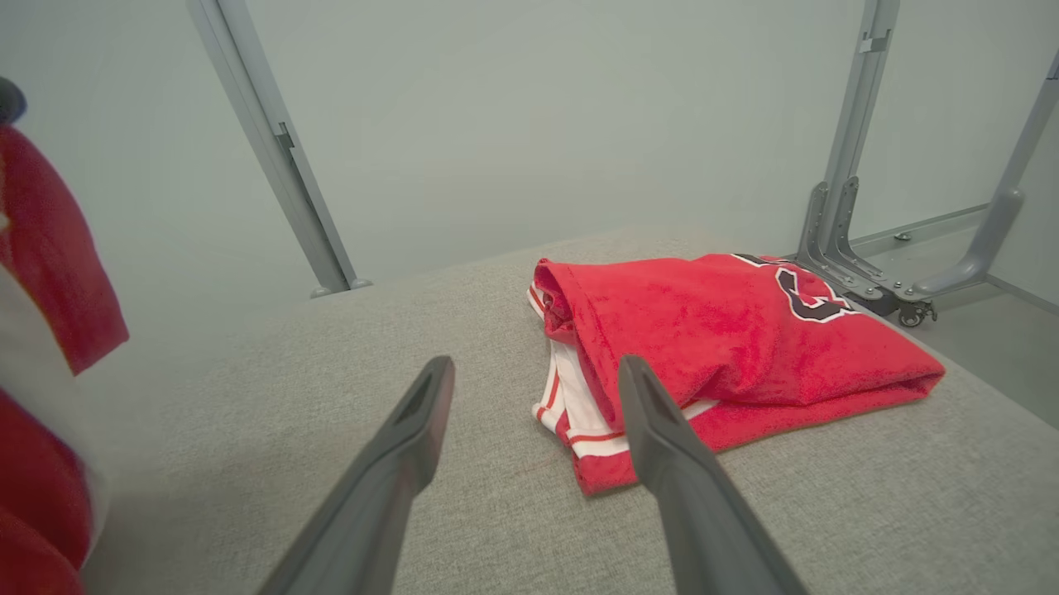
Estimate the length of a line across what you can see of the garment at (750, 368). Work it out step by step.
Physical size ≈ 21.3 cm
Endpoints: (549, 377), (936, 361)
Apparent size = √((936 − 549)² + (377 − 361)²) = 387 px
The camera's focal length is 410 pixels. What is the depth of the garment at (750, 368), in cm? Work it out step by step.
Distance from the camera = focal length × physical size ÷ apparent size = 410 × 21.3 ÷ 387 = 22.6 cm
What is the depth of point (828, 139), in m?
0.789
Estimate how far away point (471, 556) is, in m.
0.175
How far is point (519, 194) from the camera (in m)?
0.719
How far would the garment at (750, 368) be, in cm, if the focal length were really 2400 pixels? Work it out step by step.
Distance from the camera = focal length × physical size ÷ apparent size = 2400 × 21.3 ÷ 387 = 132.1 cm
